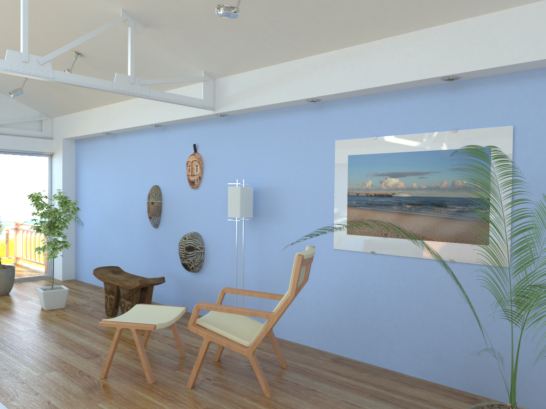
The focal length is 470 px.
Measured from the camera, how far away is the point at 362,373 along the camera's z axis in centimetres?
366

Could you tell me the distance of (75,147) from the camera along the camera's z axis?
742 cm

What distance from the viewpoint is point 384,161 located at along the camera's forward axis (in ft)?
12.3

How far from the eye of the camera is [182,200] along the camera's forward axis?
18.2 ft

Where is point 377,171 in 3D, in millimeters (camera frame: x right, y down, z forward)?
(836, -267, 3793)

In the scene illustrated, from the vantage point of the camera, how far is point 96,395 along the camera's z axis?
3.19m

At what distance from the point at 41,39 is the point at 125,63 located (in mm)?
907

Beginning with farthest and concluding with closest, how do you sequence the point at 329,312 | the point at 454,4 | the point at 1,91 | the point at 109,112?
1. the point at 1,91
2. the point at 109,112
3. the point at 329,312
4. the point at 454,4

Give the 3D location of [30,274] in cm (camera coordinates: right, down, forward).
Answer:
(-379, 110, 739)

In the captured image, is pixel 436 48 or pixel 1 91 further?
pixel 1 91

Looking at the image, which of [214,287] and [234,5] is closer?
[234,5]

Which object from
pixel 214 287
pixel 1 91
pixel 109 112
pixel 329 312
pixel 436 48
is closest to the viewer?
pixel 436 48

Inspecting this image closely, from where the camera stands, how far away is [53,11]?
441 centimetres

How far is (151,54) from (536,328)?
4042 mm

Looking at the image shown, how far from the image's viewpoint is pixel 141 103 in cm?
578

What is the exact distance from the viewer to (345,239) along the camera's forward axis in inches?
158

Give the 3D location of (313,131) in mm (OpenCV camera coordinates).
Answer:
(365, -652, 4236)

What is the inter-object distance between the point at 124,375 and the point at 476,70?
3.30m

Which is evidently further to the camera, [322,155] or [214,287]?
[214,287]

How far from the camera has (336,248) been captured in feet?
13.3

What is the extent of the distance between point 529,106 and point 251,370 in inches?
107

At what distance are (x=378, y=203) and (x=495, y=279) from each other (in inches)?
40.4

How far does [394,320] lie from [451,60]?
1974mm
